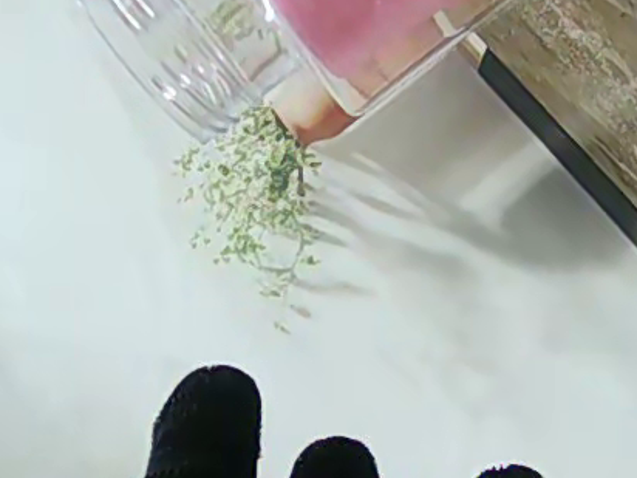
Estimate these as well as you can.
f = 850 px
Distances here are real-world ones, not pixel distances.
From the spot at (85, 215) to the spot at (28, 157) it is 11 centimeters.
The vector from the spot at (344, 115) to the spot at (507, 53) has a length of 21 centimeters.
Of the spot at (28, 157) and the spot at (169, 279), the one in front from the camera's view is the spot at (169, 279).
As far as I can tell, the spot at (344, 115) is 72 centimeters from the camera.
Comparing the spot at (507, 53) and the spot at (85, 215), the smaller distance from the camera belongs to the spot at (507, 53).
